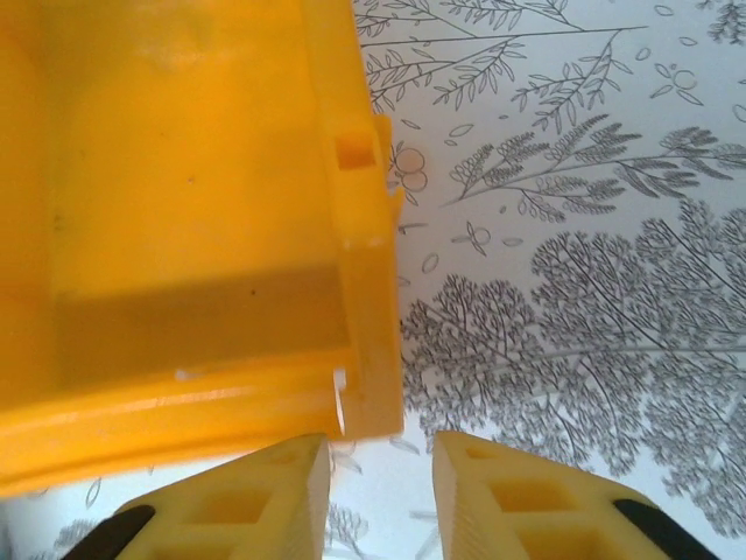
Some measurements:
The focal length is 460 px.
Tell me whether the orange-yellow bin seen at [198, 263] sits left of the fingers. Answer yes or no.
Yes

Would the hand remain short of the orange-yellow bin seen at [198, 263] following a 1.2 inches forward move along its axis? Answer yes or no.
Yes

